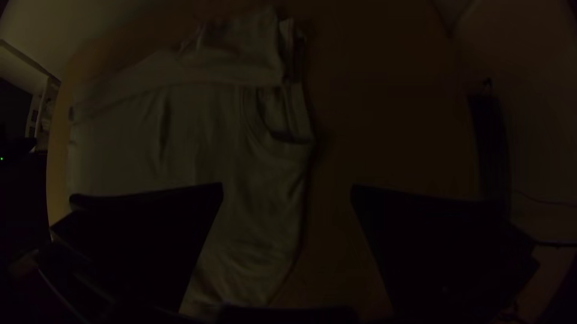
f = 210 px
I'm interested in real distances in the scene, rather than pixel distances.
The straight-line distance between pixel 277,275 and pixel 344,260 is 3.5 in.
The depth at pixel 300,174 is 10.0 in.
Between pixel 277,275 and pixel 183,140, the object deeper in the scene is pixel 183,140.
